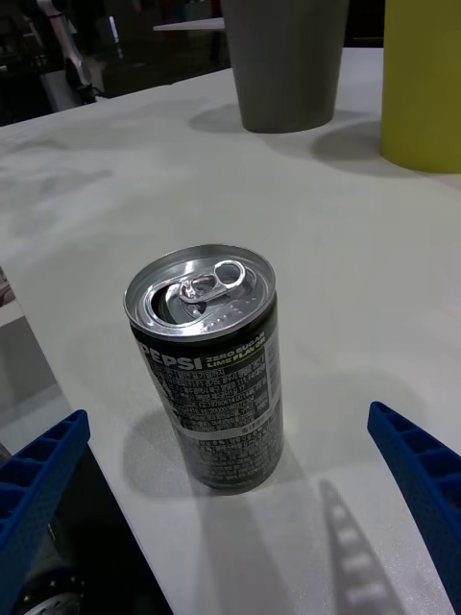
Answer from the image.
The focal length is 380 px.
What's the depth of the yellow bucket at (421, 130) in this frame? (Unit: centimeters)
40.1

